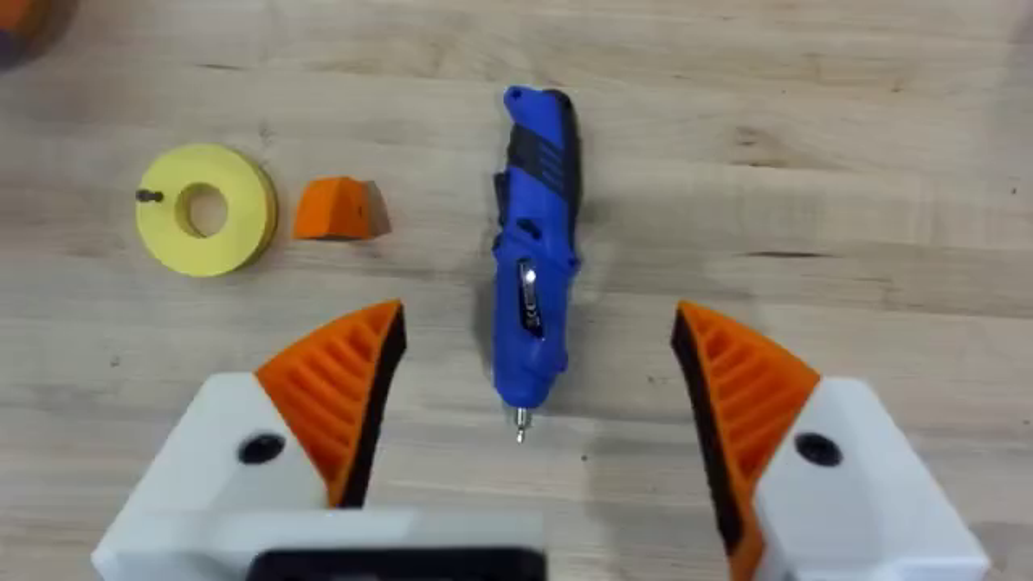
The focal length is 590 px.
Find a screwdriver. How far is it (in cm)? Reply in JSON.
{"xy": [536, 265], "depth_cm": 37.2}
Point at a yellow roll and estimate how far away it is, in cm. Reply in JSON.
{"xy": [205, 210], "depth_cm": 41.2}
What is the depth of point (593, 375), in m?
0.418
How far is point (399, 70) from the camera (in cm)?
41.0
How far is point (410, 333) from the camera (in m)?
0.417
